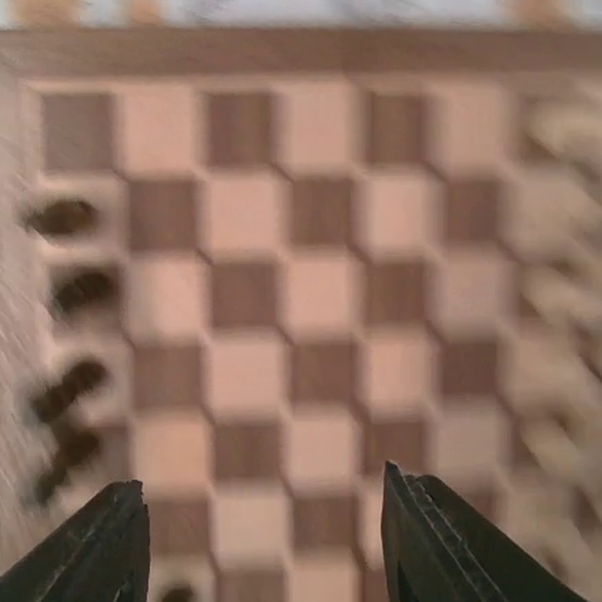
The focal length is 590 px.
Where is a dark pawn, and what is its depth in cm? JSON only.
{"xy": [63, 219], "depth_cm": 21.7}
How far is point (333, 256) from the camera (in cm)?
22.4
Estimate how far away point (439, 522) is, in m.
0.076
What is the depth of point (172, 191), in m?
0.218
